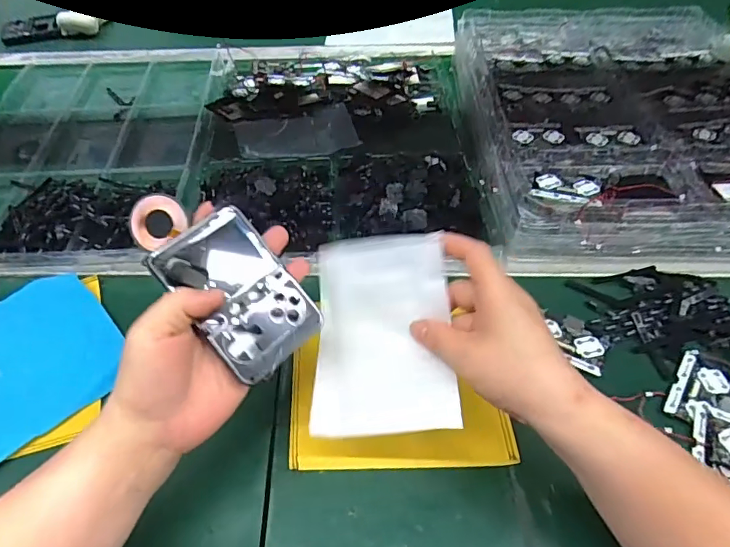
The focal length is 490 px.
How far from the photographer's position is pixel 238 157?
58.7cm

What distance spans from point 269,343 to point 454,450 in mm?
167

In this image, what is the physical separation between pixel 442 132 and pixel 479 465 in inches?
16.41

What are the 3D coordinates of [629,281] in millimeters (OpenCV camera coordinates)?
(246, 7, 482)

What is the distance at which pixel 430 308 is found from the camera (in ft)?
1.198

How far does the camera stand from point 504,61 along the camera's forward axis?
0.667 m

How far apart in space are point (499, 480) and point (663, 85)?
531mm

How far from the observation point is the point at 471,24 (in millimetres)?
708

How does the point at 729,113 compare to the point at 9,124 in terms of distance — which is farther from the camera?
the point at 9,124

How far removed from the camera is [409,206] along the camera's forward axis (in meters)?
0.520

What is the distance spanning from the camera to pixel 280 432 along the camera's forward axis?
0.384 m

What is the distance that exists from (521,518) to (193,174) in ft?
1.555

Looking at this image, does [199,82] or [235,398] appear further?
[199,82]

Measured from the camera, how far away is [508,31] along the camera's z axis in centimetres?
72.8

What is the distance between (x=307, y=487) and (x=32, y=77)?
30.10 inches

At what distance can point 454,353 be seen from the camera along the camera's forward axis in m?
0.329

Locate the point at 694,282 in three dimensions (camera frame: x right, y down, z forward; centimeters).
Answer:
(30.3, 0.8, 48.0)

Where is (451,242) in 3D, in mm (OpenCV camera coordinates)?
(61, -22, 353)

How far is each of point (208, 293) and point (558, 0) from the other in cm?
153.0

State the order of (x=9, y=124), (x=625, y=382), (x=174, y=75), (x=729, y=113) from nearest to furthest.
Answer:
(x=625, y=382), (x=729, y=113), (x=9, y=124), (x=174, y=75)

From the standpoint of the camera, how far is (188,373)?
11.49 inches

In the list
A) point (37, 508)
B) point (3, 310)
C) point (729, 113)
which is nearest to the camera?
point (37, 508)

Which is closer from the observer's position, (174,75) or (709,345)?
(709,345)
